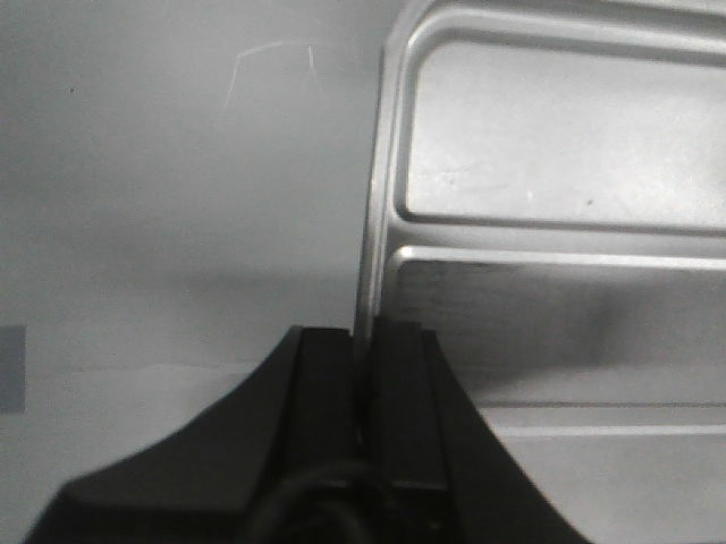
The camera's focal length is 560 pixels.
Question: I want to know how far pixel 541,311 is from the camera. Round it.
Answer: about 14 cm

Question: in the picture how much farther away the tray @ 545,169 is than pixel 171,452
Round it.
Answer: about 7 cm

Question: Which is closer to where the photo was taken from, pixel 414,415 or pixel 575,49?
Answer: pixel 414,415

Question: Which one's further back, pixel 466,302 or pixel 221,458?
Answer: pixel 466,302

Question: What is the distance between the camera and pixel 250,434? Round it.
Answer: about 7 cm

Question: Based on this photo, what's the distance between the tray @ 545,169 and pixel 575,49? Round it.
Answer: about 3 cm

